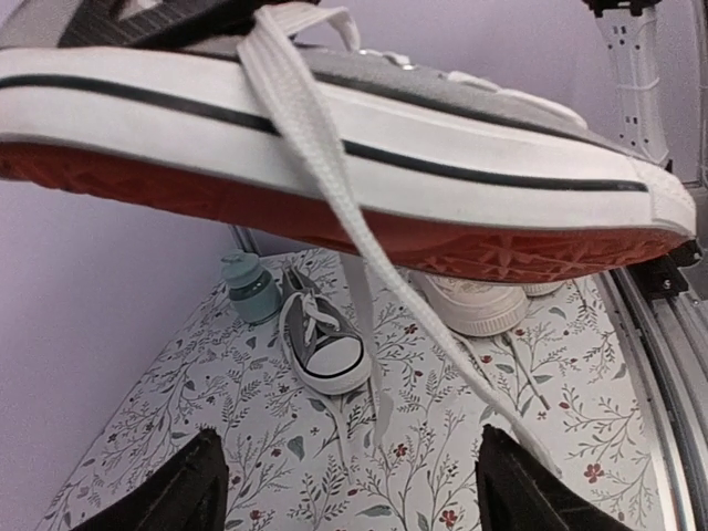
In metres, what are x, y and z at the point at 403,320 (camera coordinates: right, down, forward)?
(0.072, 0.082, 0.506)

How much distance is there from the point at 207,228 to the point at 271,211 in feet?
2.52

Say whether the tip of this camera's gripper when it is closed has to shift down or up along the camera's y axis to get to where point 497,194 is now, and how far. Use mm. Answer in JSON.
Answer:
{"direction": "up", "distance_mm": 65}

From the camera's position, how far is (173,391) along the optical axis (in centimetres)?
50.9

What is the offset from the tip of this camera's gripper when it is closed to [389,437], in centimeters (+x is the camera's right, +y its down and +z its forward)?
(4.0, 12.8, 25.9)

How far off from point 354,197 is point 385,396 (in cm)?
36.5

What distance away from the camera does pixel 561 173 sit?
0.238 ft

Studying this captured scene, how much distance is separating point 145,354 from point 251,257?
10.44 inches

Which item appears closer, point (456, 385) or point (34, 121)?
point (34, 121)

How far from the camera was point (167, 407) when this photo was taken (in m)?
0.48

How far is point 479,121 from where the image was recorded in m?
0.07

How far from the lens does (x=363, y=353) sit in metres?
0.42

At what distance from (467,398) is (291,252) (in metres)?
0.53

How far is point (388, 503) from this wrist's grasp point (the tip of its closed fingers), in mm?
258

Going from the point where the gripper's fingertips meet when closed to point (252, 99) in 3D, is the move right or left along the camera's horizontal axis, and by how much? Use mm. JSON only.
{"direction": "left", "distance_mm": 17}

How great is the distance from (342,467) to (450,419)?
118 mm

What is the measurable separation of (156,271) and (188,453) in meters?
0.64

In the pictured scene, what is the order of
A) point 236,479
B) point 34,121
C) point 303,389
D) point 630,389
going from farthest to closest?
point 303,389, point 236,479, point 630,389, point 34,121

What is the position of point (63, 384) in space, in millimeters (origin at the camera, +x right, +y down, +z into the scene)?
(-422, 183, 424)

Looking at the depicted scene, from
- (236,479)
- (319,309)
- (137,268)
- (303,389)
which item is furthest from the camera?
(137,268)

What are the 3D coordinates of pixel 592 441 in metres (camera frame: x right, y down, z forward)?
(0.218, 0.164, 0.265)

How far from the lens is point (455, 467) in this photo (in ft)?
0.99

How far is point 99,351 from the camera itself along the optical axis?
49.6 centimetres

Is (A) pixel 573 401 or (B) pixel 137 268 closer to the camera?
(A) pixel 573 401

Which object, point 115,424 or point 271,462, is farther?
point 115,424

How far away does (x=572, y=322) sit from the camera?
1.294ft

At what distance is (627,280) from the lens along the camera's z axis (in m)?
0.41
